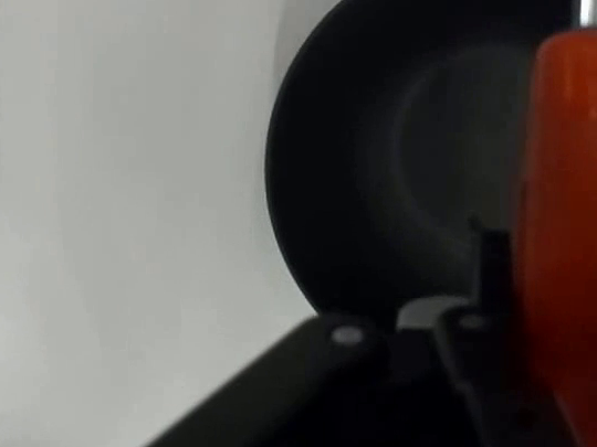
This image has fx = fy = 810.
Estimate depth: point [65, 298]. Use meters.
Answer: ~0.417 meters
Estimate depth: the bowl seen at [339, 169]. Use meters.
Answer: ~0.332 meters
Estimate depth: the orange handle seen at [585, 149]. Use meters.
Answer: ~0.126 meters
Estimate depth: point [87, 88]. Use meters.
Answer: ~0.375 meters
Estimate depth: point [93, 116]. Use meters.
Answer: ~0.379 meters
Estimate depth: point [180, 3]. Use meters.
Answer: ~0.349 meters
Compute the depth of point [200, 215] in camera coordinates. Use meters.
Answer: ~0.380 meters
